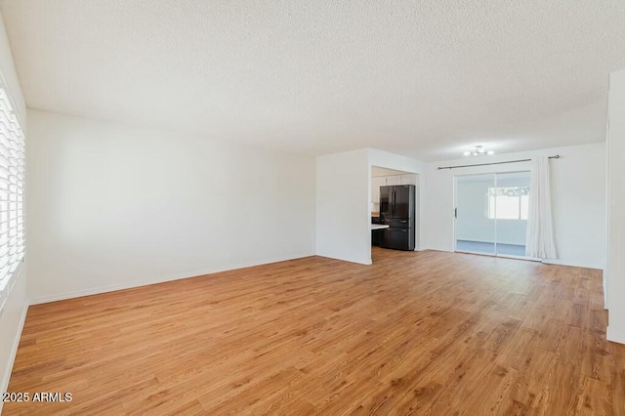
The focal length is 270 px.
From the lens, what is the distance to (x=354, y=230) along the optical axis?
6.25 metres

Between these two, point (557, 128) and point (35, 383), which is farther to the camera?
point (557, 128)

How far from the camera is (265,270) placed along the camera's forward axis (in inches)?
215

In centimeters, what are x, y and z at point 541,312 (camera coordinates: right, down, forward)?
(278, 127, 331)

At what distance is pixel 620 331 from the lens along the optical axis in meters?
2.57

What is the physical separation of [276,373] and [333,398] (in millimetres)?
501

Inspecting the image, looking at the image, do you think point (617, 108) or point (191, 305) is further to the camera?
point (191, 305)

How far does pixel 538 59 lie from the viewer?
2.35 m

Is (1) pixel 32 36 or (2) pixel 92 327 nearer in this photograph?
(1) pixel 32 36

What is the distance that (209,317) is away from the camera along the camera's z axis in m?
3.15

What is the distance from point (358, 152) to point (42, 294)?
5836 mm

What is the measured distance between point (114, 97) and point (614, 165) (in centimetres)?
534

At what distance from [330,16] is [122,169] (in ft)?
13.0

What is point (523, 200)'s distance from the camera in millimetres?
7840

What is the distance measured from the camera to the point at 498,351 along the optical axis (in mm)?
2439

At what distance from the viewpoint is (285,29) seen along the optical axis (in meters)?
1.99

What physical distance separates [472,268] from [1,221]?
6764 mm

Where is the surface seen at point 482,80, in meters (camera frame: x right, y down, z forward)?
(1.72, -1.29, 2.76)

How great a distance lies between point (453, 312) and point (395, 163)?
13.9 feet

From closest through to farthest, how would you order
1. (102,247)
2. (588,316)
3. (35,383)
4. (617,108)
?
(35,383) < (617,108) < (588,316) < (102,247)

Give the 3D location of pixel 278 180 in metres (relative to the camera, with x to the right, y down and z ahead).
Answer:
(-0.79, -0.65, 6.41)

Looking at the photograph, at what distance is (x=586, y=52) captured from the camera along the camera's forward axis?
2254mm

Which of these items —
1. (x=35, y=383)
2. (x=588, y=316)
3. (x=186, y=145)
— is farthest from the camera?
(x=186, y=145)
